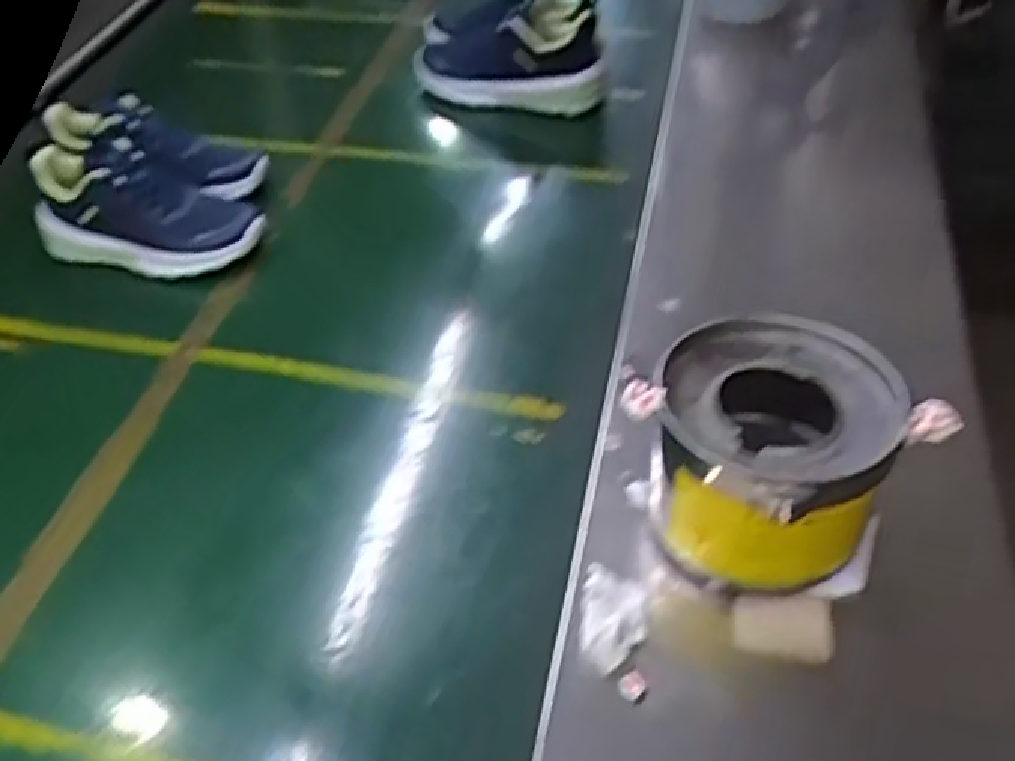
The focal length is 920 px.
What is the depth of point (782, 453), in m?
0.511
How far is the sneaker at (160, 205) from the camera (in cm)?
87.5
